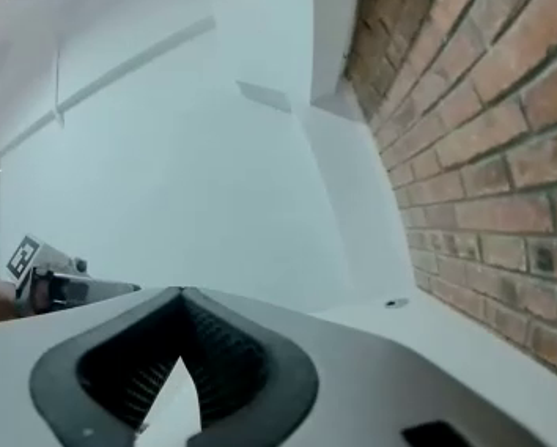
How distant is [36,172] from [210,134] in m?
1.369

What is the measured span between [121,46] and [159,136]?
2.401 feet

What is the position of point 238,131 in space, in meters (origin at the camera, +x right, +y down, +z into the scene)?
(-0.157, -0.396, 0.975)

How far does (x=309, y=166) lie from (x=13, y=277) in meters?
0.939

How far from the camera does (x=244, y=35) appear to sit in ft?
2.707

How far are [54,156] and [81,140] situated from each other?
0.290m

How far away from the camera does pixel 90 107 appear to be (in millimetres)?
1025

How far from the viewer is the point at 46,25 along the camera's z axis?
97.4 centimetres

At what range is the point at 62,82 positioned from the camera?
0.996 m

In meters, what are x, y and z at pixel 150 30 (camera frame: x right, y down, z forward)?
(-0.659, -1.118, 0.948)

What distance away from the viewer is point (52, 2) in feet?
2.995

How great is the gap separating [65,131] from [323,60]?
1.586 meters

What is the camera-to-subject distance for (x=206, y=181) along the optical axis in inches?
38.46

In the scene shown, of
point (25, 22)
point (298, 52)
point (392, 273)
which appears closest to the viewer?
point (298, 52)

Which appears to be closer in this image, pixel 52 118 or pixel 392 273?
pixel 392 273

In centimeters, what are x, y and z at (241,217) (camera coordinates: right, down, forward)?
(-14.6, -2.0, 96.8)

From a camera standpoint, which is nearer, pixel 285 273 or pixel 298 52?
pixel 298 52

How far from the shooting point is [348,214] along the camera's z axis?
80.7 centimetres

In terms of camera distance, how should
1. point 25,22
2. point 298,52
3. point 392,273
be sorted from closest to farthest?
point 298,52 → point 392,273 → point 25,22

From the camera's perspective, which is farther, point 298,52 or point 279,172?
point 279,172

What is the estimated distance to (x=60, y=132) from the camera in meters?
1.044

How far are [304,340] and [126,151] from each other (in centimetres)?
126.6

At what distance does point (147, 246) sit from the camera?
1.001 m
